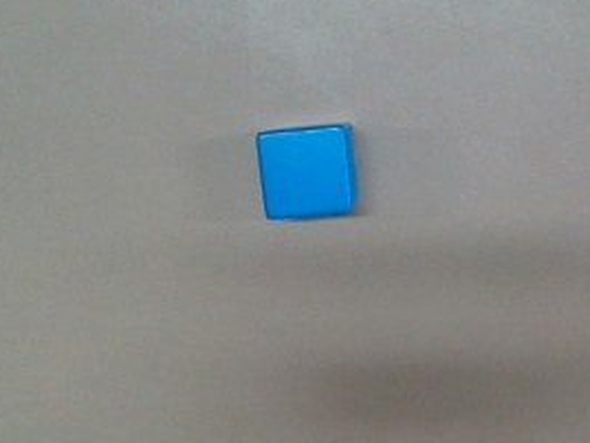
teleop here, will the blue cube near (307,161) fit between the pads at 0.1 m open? Yes
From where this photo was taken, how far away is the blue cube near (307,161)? The depth is 48 cm.
